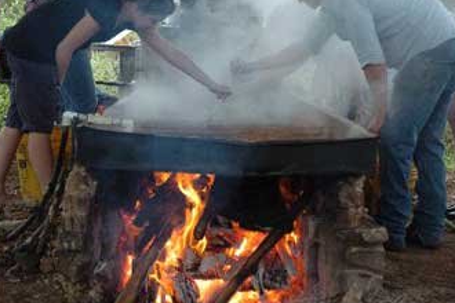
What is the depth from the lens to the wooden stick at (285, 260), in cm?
461.3
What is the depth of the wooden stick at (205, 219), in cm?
441.0
